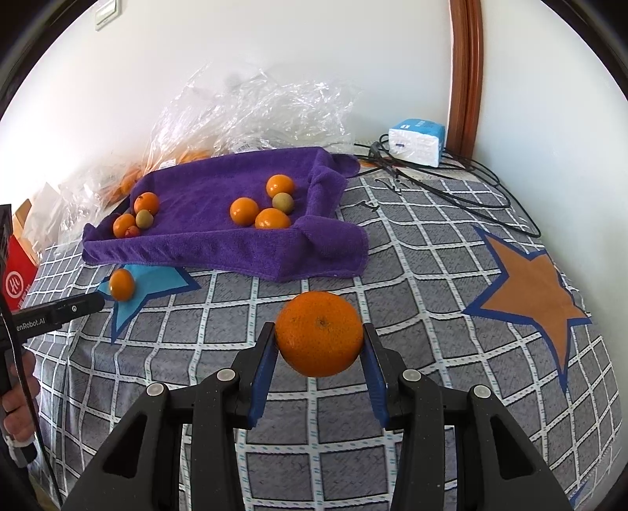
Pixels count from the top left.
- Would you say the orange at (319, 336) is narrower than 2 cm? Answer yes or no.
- No
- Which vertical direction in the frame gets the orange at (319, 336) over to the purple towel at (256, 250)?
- Up
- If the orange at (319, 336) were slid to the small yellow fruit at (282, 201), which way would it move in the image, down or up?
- Up
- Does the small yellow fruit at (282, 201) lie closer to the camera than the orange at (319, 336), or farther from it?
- Farther
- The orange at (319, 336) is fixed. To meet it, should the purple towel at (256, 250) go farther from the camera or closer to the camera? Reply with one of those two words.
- Closer
